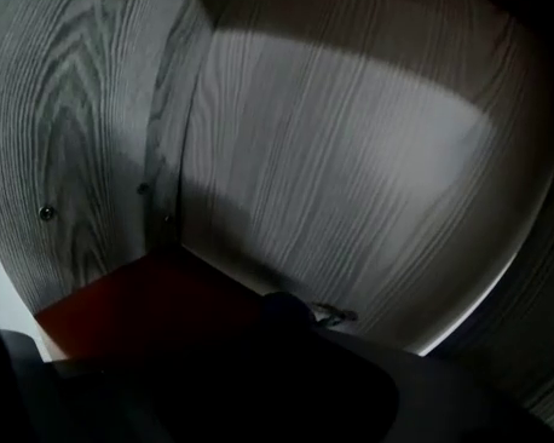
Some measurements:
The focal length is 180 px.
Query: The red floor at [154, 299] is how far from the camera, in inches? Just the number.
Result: 4.5
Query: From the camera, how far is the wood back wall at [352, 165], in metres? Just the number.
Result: 0.093
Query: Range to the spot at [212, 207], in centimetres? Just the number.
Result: 14.1
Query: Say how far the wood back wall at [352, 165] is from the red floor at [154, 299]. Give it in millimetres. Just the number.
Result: 161
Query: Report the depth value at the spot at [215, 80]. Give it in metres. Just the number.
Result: 0.106
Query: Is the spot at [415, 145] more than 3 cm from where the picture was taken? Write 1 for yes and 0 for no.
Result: 1
